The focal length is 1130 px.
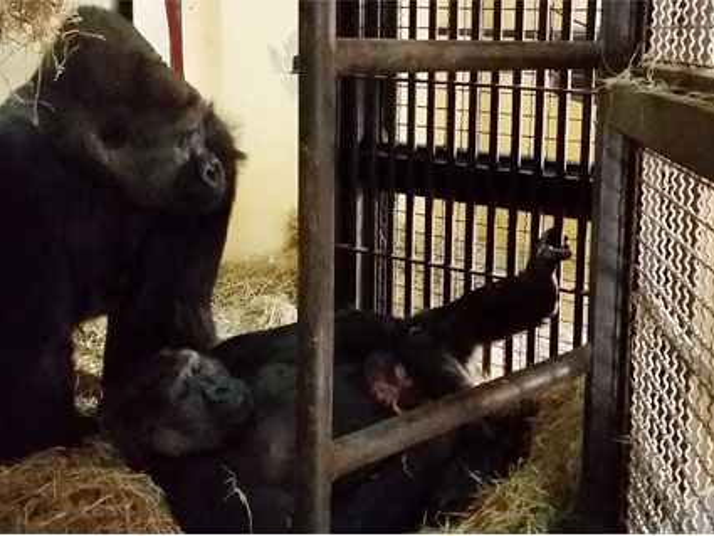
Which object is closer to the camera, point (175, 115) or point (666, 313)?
point (666, 313)

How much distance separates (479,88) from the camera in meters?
2.72

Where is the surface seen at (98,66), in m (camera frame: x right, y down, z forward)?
(-0.54, -0.42, 2.36)

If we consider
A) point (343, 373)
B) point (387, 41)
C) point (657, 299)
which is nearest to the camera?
point (387, 41)

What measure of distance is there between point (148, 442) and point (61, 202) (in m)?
0.60

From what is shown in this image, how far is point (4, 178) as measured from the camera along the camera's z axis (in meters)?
2.30

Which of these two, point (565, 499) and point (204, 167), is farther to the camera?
point (204, 167)

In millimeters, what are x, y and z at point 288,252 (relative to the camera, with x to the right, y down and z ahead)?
(-220, -48, 3600)

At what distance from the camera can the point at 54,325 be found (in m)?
2.27

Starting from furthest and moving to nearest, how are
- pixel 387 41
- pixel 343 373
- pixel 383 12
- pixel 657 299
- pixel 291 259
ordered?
1. pixel 291 259
2. pixel 383 12
3. pixel 343 373
4. pixel 657 299
5. pixel 387 41

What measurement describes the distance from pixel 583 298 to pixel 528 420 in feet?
1.54

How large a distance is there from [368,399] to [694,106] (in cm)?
113

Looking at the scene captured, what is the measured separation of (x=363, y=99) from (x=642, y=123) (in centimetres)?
147

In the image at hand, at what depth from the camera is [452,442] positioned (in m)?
2.12

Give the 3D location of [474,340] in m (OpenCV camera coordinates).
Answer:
(0.23, 0.14, 2.19)

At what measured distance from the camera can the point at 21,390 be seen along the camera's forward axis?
2283mm

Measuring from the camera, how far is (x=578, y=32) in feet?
8.48

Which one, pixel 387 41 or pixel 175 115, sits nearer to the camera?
pixel 387 41

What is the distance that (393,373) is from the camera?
2213 millimetres

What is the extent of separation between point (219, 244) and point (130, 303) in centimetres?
24

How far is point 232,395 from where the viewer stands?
2057 millimetres

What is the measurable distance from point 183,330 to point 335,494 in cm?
72

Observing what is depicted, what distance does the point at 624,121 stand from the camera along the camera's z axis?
61.4 inches
